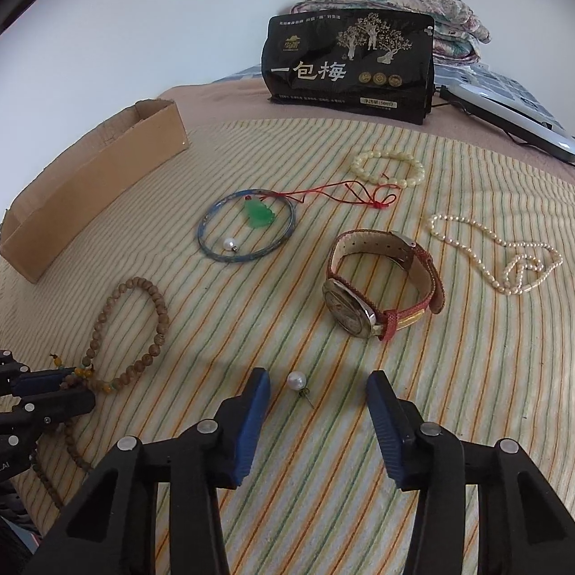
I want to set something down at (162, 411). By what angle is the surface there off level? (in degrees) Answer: 0°
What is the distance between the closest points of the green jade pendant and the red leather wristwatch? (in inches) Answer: 2.2 inches
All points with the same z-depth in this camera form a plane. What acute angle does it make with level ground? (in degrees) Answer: 35°
